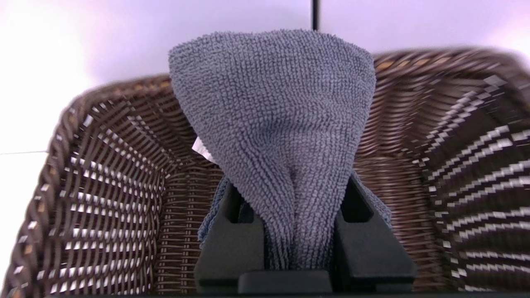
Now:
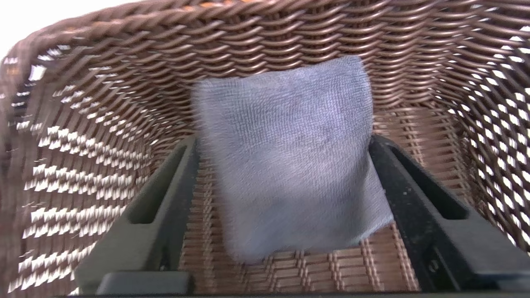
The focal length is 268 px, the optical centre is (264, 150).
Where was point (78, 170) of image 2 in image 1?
[108, 197]
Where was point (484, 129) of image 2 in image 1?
[438, 178]
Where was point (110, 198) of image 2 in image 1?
[130, 222]
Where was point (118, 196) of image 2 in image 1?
[136, 221]
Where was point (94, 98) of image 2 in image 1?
[126, 140]
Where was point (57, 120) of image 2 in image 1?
[98, 156]
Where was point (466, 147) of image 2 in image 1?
[426, 193]
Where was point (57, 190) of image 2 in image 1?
[90, 213]
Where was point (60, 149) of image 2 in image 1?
[98, 179]
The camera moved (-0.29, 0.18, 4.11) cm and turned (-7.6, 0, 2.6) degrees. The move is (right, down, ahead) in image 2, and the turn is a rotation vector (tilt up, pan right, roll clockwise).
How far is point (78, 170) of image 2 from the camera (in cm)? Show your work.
Same point in image 1: (108, 197)
Lens distortion: small
With the camera's turn undone = (108, 197) rotated by (7.6, 0, -2.6) degrees = (112, 168)
Parallax in x = 112 − 78 = 34 px
Pixels from centre = 112 − 264 = -152 px
Depth = (focal length × move right − pixels from centre × move ahead) ÷ parallax = (268 × (-0.29) − (-152) × 4.11) ÷ 34 = (-77.72 − (-624.72)) ÷ 34 = 547 ÷ 34 = 16.1 cm
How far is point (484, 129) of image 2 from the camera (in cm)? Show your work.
Same point in image 1: (438, 178)
Lens distortion: small
With the camera's turn undone = (438, 178) rotated by (7.6, 0, -2.6) degrees = (438, 134)
Parallax in x = 438 − 484 = -46 px
Pixels from centre = 438 − 264 = 174 px
Depth = (focal length × move right − pixels from centre × move ahead) ÷ parallax = (268 × (-0.29) − 174 × 4.11) ÷ (-46) = (-77.72 − 715.14) ÷ (-46) = -792.86 ÷ (-46) = 17.2 cm
